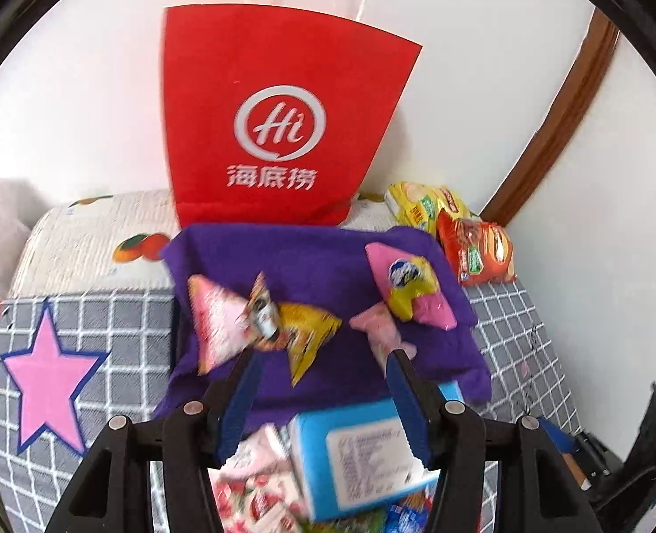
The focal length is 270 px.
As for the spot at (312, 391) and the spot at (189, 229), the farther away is the spot at (189, 229).
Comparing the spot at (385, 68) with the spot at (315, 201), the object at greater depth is the spot at (315, 201).
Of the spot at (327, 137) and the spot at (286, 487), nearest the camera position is the spot at (286, 487).
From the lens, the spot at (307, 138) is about 25 cm away.
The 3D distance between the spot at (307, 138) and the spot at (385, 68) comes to 11 cm.
